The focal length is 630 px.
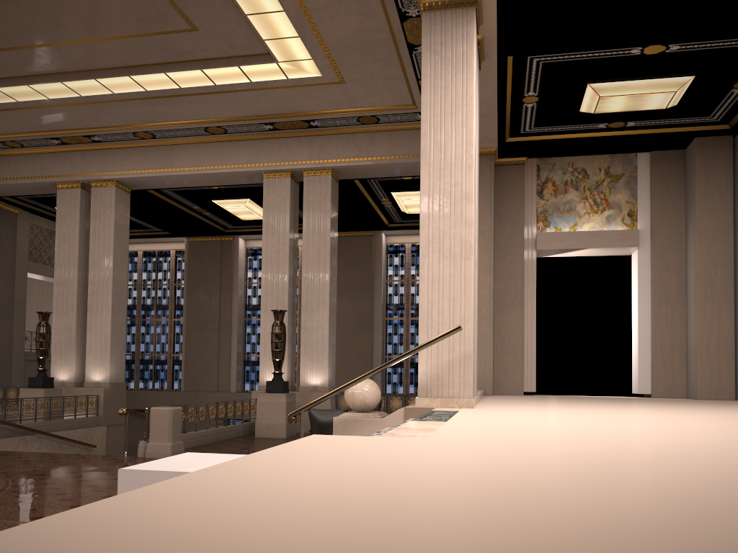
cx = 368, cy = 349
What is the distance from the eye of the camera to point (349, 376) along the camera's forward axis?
2188 cm

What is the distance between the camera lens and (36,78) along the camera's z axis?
13.1 metres

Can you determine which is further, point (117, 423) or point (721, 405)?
point (117, 423)

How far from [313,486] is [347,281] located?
19962 millimetres

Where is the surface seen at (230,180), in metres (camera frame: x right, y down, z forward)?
(-3.56, -4.36, 16.36)

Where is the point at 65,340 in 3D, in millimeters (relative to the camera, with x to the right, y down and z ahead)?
(-7907, -238, 16567)

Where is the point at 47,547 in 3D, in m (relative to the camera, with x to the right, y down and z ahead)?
(-0.73, 0.45, 1.44)

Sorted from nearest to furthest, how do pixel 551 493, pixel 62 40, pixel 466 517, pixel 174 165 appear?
1. pixel 466 517
2. pixel 551 493
3. pixel 62 40
4. pixel 174 165

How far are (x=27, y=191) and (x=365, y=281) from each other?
1050 centimetres

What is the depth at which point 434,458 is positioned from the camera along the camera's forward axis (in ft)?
10.2

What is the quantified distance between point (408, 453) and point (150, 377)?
73.8 feet

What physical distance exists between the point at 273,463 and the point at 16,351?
19622mm

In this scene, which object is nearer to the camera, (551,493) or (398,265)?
(551,493)

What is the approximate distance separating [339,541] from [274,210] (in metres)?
14.7

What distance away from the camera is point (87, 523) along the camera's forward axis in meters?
1.68

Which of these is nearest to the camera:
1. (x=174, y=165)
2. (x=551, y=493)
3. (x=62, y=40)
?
(x=551, y=493)

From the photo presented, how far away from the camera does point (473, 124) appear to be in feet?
26.9

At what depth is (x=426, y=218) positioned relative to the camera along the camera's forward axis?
27.2 ft

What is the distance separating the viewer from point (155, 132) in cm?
1548

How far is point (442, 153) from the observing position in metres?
8.27

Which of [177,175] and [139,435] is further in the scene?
[139,435]

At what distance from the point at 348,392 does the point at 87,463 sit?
164 inches

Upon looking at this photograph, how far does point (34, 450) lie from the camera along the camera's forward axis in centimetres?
1360
